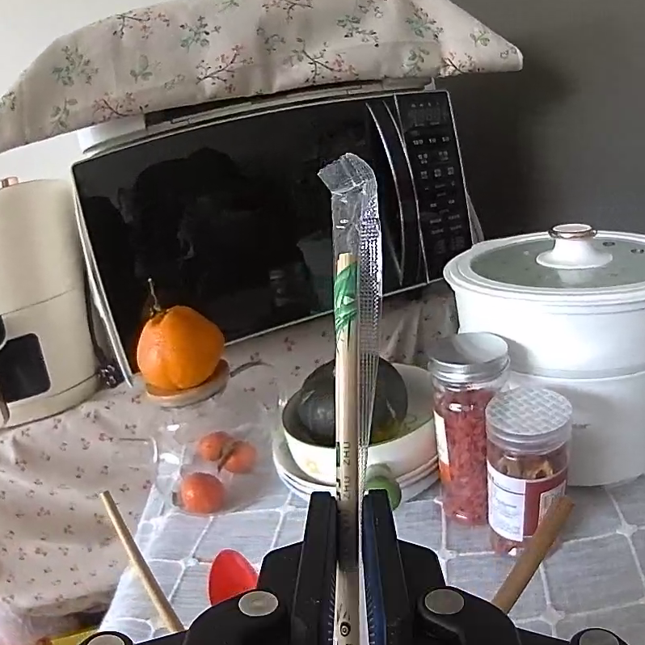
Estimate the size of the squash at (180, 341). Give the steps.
True size ≈ 7.3 cm
Endpoints: (169, 390), (189, 307)
Size in pixels = √((189 − 169)² + (390 − 307)²) = 85 px
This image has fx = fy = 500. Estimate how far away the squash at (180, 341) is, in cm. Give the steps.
Depth = focal length × true size / size in pixels = 500 × 7.3 / 85 = 42.9 cm
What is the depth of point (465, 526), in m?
0.382
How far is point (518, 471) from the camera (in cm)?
30.2
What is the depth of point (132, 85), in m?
0.380
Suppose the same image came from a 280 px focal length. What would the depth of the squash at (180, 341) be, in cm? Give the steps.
Depth = focal length × true size / size in pixels = 280 × 7.3 / 85 = 24.0 cm
